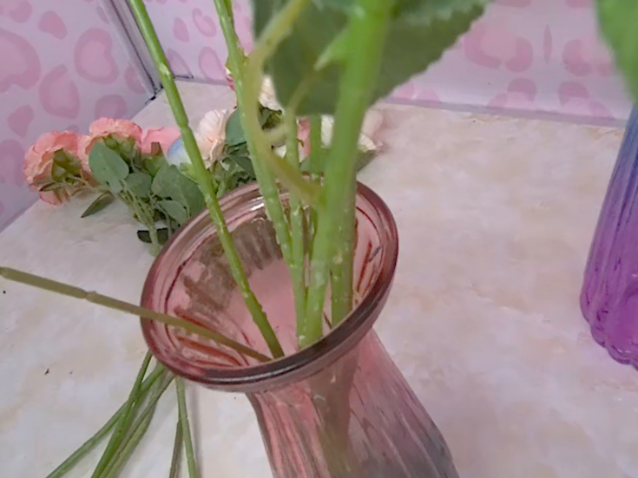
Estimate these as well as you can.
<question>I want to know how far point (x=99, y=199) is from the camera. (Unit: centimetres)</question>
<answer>70</answer>
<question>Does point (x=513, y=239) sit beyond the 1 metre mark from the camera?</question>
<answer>no</answer>
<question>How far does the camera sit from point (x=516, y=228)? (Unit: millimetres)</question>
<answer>488</answer>
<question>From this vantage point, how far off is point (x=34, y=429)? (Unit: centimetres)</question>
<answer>49</answer>
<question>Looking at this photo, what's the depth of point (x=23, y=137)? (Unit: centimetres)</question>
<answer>81</answer>
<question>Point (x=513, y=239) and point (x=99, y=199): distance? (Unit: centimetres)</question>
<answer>47</answer>
